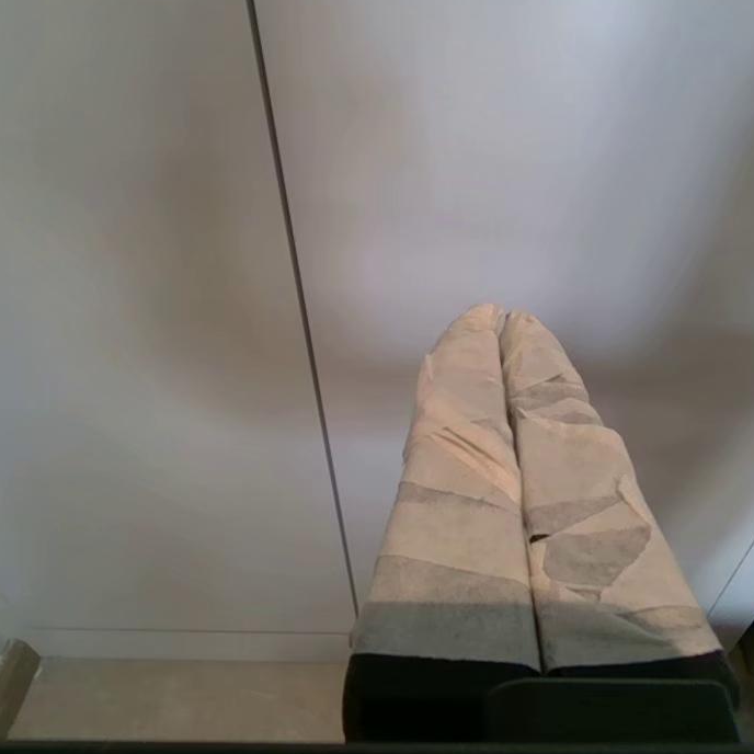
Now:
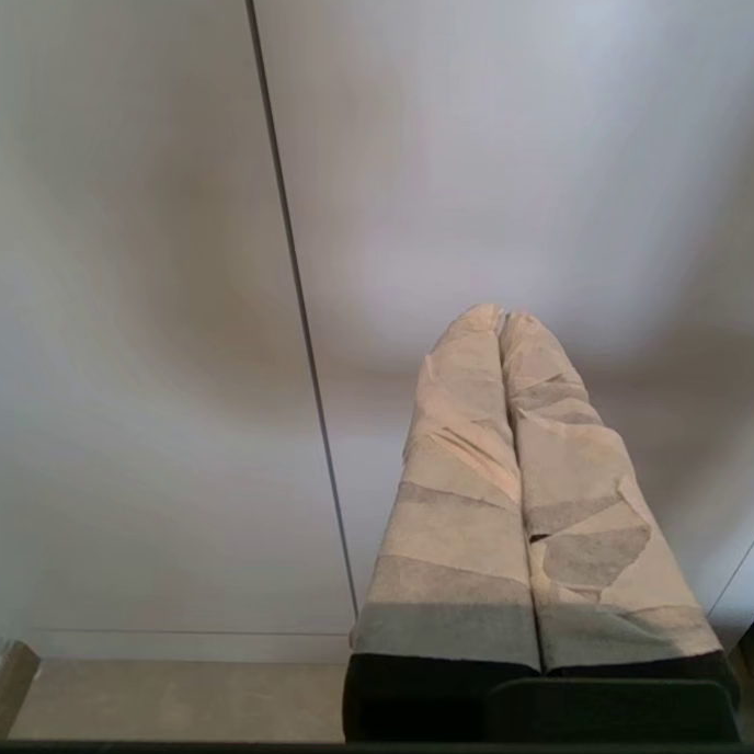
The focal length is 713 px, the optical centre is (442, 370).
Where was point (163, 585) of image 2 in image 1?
[164, 585]
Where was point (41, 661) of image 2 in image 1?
[41, 660]
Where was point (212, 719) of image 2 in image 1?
[212, 718]
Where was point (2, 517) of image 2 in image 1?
[3, 517]
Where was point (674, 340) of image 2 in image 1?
[674, 340]
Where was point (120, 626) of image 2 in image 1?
[120, 625]
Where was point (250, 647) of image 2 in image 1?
[251, 646]
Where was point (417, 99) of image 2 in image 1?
[416, 100]
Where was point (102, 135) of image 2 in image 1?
[102, 136]
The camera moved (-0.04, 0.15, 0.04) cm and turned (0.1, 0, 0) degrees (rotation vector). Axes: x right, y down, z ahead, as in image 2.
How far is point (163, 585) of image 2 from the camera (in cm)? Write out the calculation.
Same point in image 1: (164, 585)
Lens distortion: small
Corrected for the turn = (164, 585) rotated by (-0.1, 0, 0) degrees = (164, 586)
Parallax in x = 164 − 163 = 1 px, too small to triangulate
Depth by eye ≈ 87.9 cm
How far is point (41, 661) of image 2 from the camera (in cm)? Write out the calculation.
Same point in image 1: (41, 660)
Lens distortion: too large to triangulate
Depth by eye ≈ 105.8 cm
